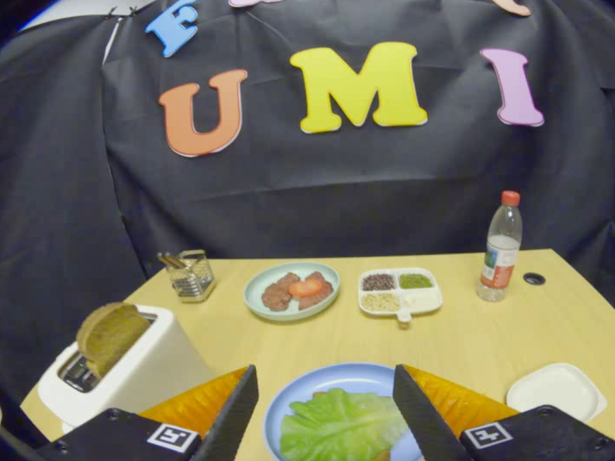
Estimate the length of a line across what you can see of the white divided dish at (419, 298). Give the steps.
True size ~ 16.7 cm
Edges: (357, 296), (441, 293)
Size in pixels = sqrt((441 - 357)**2 + (296 - 293)**2) = 84 px
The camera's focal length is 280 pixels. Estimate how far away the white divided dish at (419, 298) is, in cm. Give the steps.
Depth = focal length * true size / size in pixels = 280 * 16.7 / 84 = 55.7 cm
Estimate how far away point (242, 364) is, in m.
0.395
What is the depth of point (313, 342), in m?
0.442
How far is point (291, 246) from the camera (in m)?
0.877
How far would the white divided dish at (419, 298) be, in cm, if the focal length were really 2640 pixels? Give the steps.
Depth = focal length * true size / size in pixels = 2640 * 16.7 / 84 = 524.9 cm
